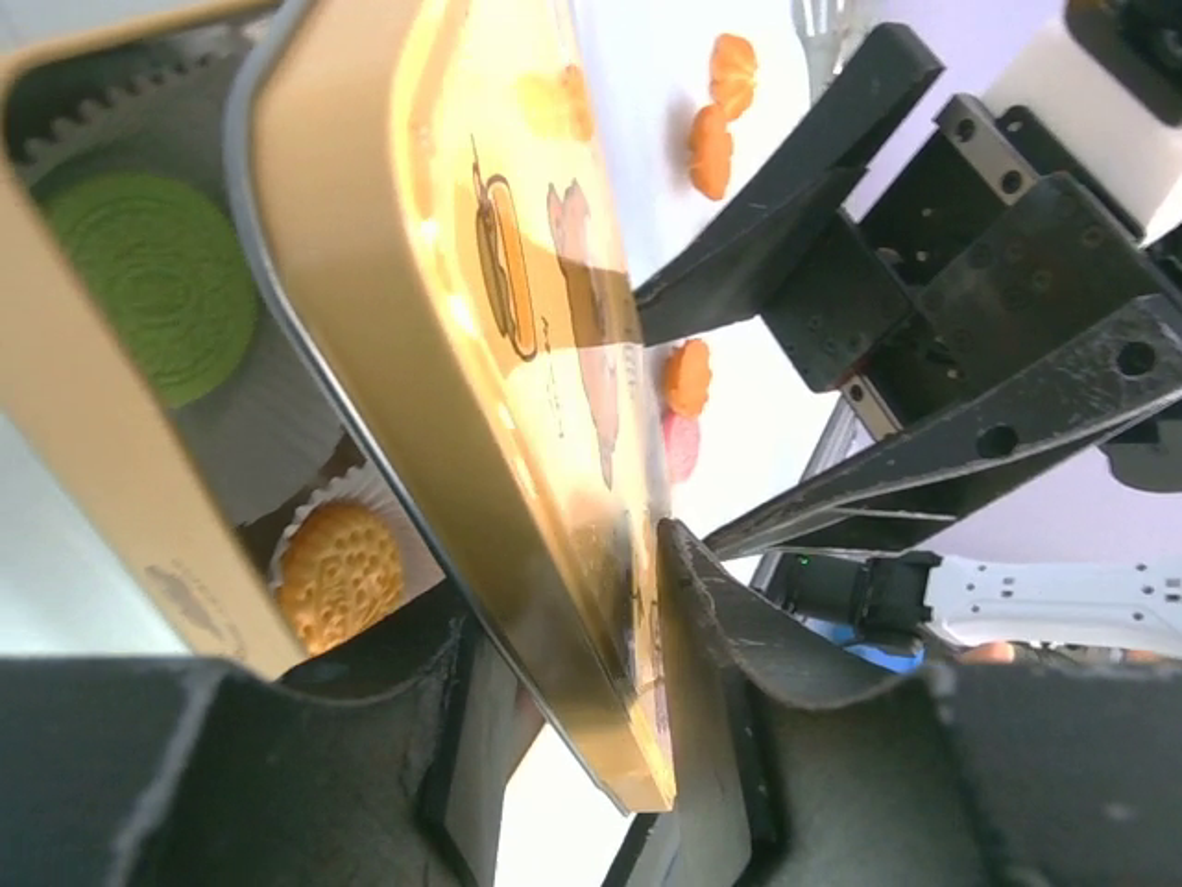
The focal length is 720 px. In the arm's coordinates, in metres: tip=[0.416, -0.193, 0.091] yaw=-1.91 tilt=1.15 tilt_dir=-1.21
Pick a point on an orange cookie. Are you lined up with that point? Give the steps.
Orange cookie: at (338, 564)
Going straight down, the gripper lands at: (361, 487)
Gap right in the image ≈ -0.010 m
Gap up in the image ≈ -0.017 m
Image right, in the arm's axes = (cos(yaw), sin(yaw)) = (cos(-1.91), sin(-1.91)) = (-0.333, -0.943)
Image up, in the arm's axes = (-sin(yaw), cos(yaw)) = (0.943, -0.333)
Move = gap right × image right + gap up × image up = -0.010 × (-0.333, -0.943) + (-0.017) × (0.943, -0.333) = (-0.013, 0.015) m
Goal = tip + move = (0.416, -0.193) + (-0.013, 0.015) = (0.403, -0.178) m
Length of the move = √((-0.013)² + 0.015²) = 0.01985 m
Lined up (within 0.02 m)? 0.01985 < 0.02, so yes
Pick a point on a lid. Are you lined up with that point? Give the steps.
Lid: at (420, 176)
Going straight down, the gripper lands at: (361, 487)
Gap right in the image ≈ -0.071 m (measured in the arm's xy plane; from this camera angle, the point appears right of the landing spot)
Gap up in the image ≈ 0.062 m
Image right, in the arm's axes = (cos(yaw), sin(yaw)) = (cos(-1.91), sin(-1.91)) = (-0.333, -0.943)
Image up, in the arm's axes = (-sin(yaw), cos(yaw)) = (0.943, -0.333)
Move = gap right × image right + gap up × image up = -0.071 × (-0.333, -0.943) + 0.062 × (0.943, -0.333) = (0.082, 0.046) m
Goal = tip + move = (0.416, -0.193) + (0.082, 0.046) = (0.498, -0.147) m
Length of the move = √(0.082² + 0.046²) = 0.094 m
Lined up (within 0.02 m)? 0.094 ≥ 0.02, so no
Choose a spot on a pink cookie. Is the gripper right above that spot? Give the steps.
Pink cookie: at (684, 435)
Going straight down, the gripper lands at: (361, 487)
Gap right in the image ≈ 0.238 m
Gap up in the image ≈ -0.038 m (measured in the arm's xy plane; from this camera angle, the point appears above the landing spot)
Image right, in the arm's axes = (cos(yaw), sin(yaw)) = (cos(-1.91), sin(-1.91)) = (-0.333, -0.943)
Image up, in the arm's axes = (-sin(yaw), cos(yaw)) = (0.943, -0.333)
Move = gap right × image right + gap up × image up = 0.238 × (-0.333, -0.943) + (-0.038) × (0.943, -0.333) = (-0.115, -0.212) m
Goal = tip + move = (0.416, -0.193) + (-0.115, -0.212) = (0.301, -0.405) m
Length of the move = √((-0.115)² + (-0.212)²) = 0.241 m
Lined up (within 0.02 m)? 0.241 ≥ 0.02, so no
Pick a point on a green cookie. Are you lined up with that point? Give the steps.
Green cookie: at (154, 248)
Going straight down, the gripper lands at: (361, 487)
Gap right in the image ≈ -0.043 m
Gap up in the image ≈ 0.058 m
Image right, in the arm's axes = (cos(yaw), sin(yaw)) = (cos(-1.91), sin(-1.91)) = (-0.333, -0.943)
Image up, in the arm's axes = (-sin(yaw), cos(yaw)) = (0.943, -0.333)
Move = gap right × image right + gap up × image up = -0.043 × (-0.333, -0.943) + 0.058 × (0.943, -0.333) = (0.069, 0.021) m
Goal = tip + move = (0.416, -0.193) + (0.069, 0.021) = (0.485, -0.172) m
Length of the move = √(0.069² + 0.021²) = 0.072 m
Lined up (within 0.02 m)? 0.072 ≥ 0.02, so no
